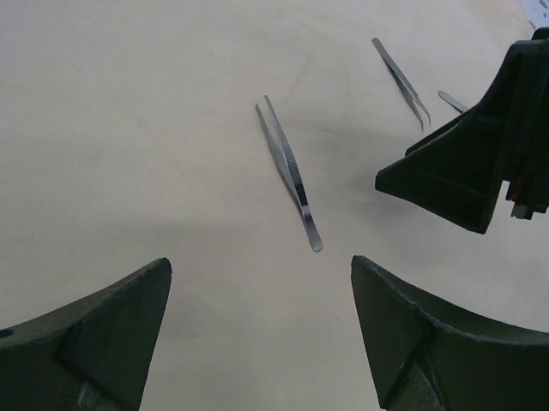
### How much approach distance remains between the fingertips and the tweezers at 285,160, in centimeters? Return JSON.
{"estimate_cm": 14.0}

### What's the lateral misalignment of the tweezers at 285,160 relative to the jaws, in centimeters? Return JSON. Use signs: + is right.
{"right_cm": 1.3}

